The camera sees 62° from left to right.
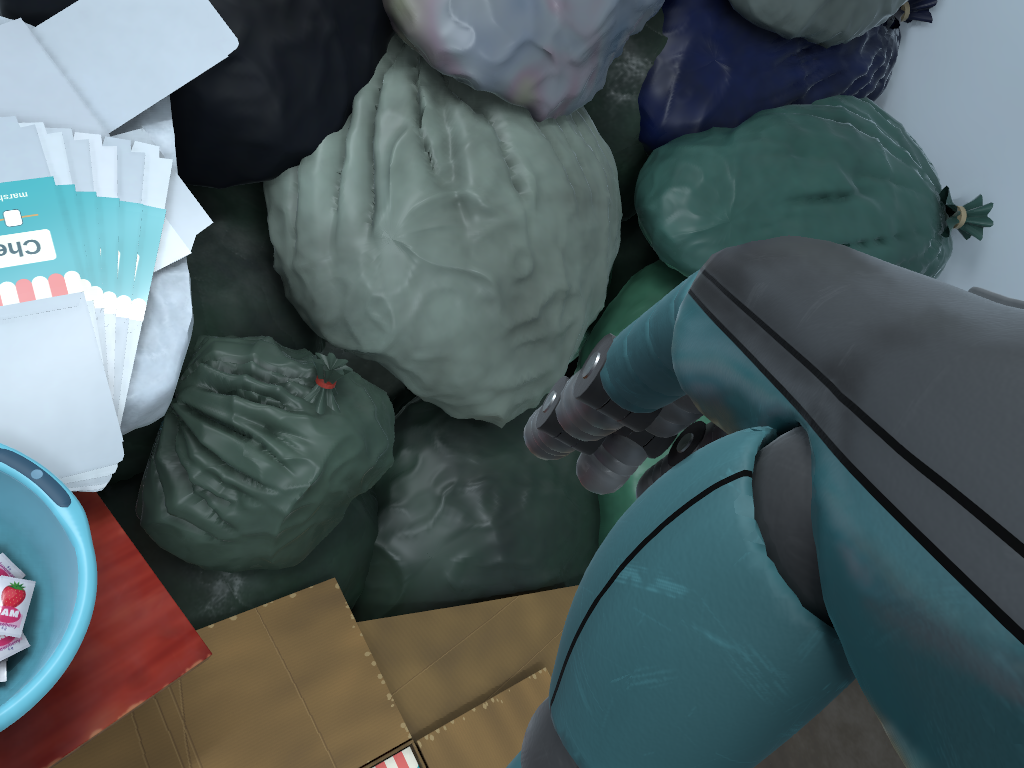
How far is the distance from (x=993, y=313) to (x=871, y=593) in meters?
0.031

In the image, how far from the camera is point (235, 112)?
1.040 metres

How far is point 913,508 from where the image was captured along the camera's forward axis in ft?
0.221

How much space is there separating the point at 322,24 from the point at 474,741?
37.00 inches

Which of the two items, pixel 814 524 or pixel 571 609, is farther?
pixel 571 609

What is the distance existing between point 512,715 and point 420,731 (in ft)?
0.425

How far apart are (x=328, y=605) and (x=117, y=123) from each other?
637mm

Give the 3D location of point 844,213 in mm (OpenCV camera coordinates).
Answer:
(584, -299, 1500)

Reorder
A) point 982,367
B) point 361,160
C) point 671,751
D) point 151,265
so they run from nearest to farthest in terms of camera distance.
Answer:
1. point 982,367
2. point 671,751
3. point 151,265
4. point 361,160

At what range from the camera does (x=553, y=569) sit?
1393mm

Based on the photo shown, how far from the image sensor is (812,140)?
1487 millimetres

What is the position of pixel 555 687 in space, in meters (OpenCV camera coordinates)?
(0.005, 0.038, 0.106)

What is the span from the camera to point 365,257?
1.106 meters

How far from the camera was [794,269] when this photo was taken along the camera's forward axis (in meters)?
0.111

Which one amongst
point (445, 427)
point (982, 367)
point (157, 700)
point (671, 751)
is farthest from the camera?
point (445, 427)

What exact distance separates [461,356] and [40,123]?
1.837 ft

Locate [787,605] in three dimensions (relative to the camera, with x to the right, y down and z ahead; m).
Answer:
(0.027, 0.022, 0.084)

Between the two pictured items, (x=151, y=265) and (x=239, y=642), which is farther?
(x=239, y=642)

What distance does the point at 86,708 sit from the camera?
76.5 cm

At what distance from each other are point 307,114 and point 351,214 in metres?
0.135

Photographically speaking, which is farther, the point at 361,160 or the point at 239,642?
the point at 361,160

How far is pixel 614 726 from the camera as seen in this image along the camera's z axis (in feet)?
0.315

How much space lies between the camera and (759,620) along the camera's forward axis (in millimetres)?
85
